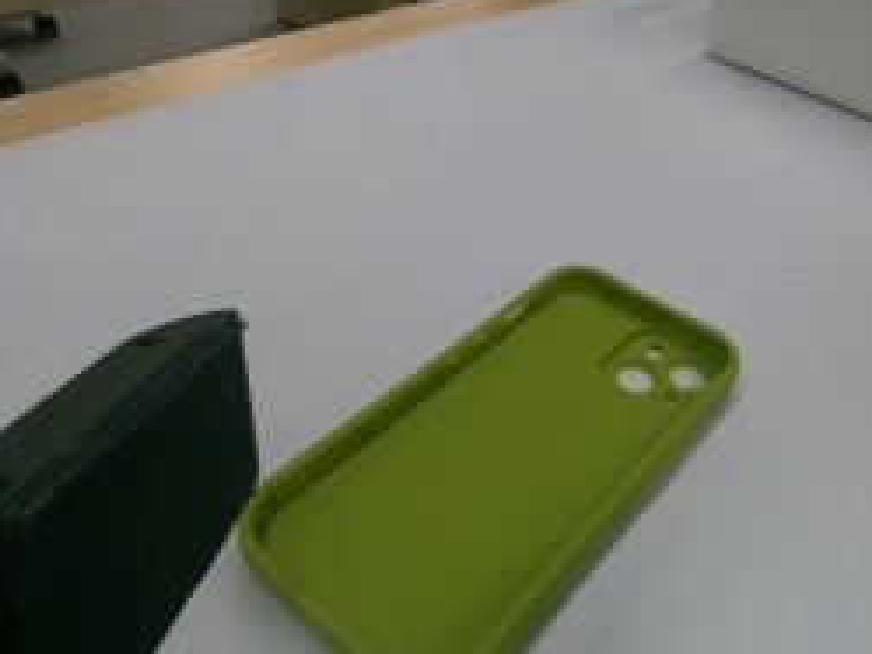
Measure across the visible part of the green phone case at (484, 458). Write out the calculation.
Physical size ≈ 7.7 cm
Opposite edges: (400, 389), (600, 553)
Size in pixels = √((600 − 400)² + (553 − 389)²) = 259 px
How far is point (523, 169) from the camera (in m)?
0.360
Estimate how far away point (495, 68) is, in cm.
44.9
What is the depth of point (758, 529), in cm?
21.2
